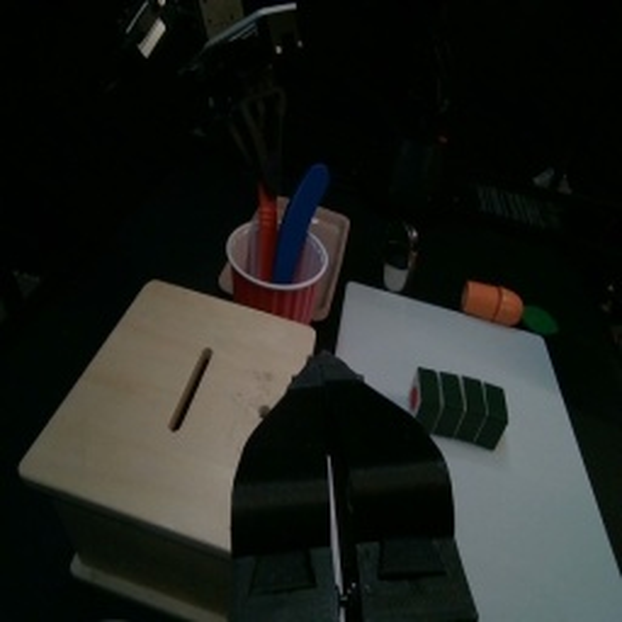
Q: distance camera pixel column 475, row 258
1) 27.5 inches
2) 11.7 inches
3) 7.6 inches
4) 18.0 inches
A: 1
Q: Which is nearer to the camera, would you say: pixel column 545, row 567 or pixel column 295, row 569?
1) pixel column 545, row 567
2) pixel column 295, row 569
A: 2
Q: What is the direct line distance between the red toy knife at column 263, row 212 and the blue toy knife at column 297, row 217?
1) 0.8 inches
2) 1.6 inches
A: 2
